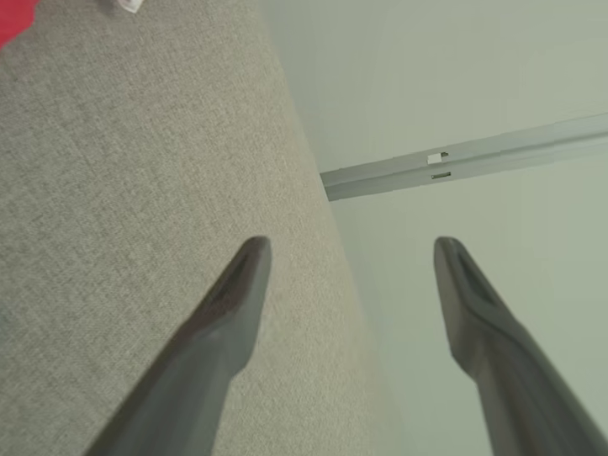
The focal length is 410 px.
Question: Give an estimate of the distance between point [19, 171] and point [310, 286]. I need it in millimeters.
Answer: ~242 millimeters

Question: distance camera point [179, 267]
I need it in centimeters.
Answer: ~20.5 centimeters

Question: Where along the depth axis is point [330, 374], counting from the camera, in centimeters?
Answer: ~36.2 centimeters

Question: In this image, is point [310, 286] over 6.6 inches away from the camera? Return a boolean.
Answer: True

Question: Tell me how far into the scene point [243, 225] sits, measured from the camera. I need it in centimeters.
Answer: ~26.3 centimeters

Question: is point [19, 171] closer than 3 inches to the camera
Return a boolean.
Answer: False

